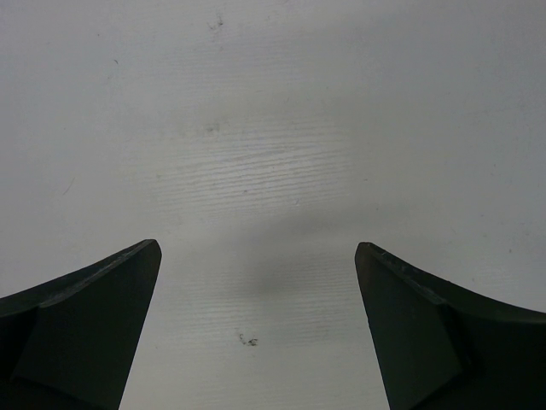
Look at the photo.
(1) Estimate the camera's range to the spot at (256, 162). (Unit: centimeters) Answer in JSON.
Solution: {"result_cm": 28}
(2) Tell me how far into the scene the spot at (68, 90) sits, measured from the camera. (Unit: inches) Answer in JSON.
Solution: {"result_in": 11}
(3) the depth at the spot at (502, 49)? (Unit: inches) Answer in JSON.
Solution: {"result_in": 11}
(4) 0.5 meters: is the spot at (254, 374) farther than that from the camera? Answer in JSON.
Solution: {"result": false}
